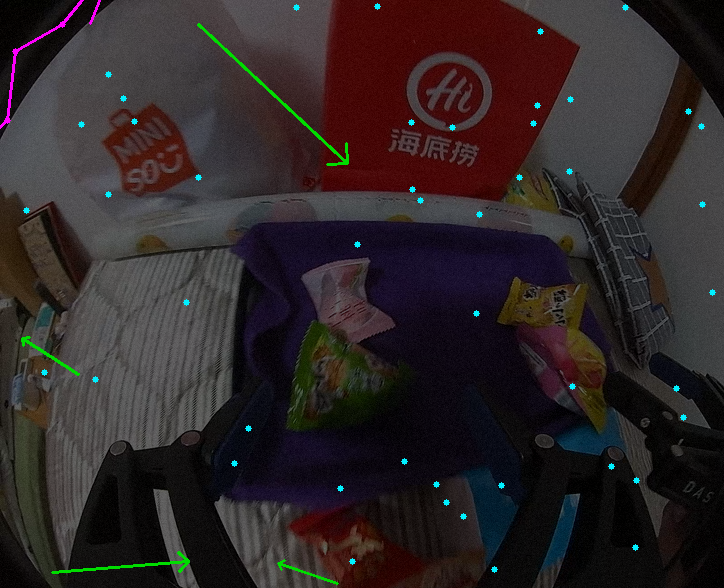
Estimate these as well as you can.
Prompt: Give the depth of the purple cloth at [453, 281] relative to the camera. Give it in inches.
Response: 10.2 inches

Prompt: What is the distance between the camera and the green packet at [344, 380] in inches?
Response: 5.9 inches

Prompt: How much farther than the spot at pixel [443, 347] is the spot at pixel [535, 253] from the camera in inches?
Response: 2.5 inches

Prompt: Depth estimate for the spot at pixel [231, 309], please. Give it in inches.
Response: 8.5 inches

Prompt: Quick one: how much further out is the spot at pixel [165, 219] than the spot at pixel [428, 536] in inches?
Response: 2.5 inches

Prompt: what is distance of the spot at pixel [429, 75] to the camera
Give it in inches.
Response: 7.0 inches

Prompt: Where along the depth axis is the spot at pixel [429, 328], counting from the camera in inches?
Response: 8.9 inches

